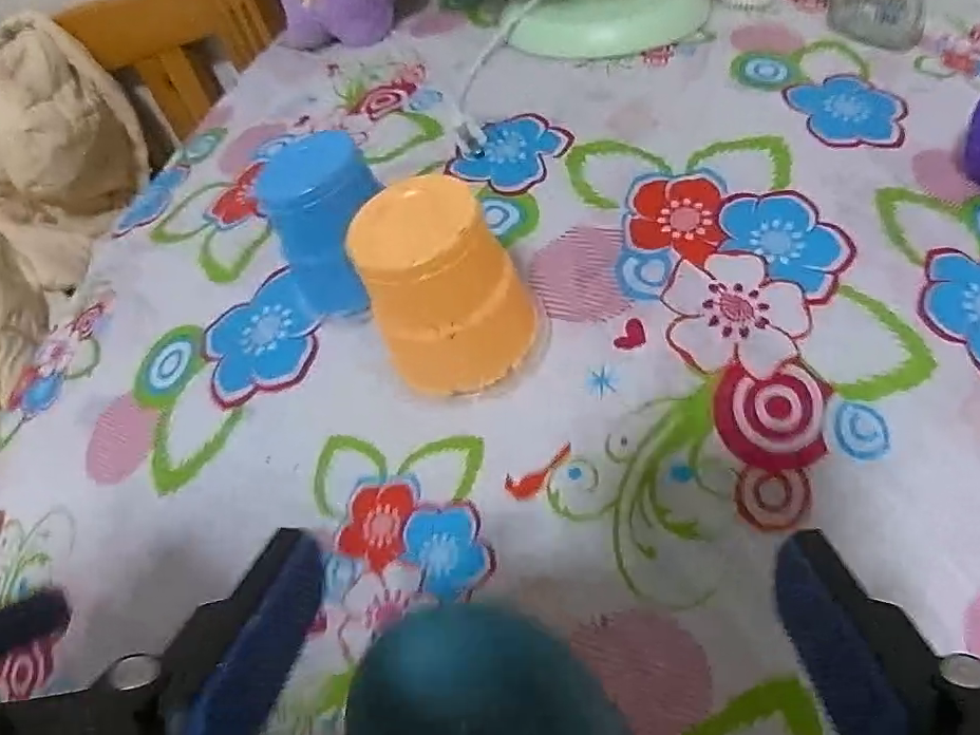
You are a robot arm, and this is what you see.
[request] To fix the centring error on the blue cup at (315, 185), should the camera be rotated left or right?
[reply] left
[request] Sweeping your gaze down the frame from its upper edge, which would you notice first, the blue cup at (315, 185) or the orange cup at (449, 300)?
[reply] the blue cup
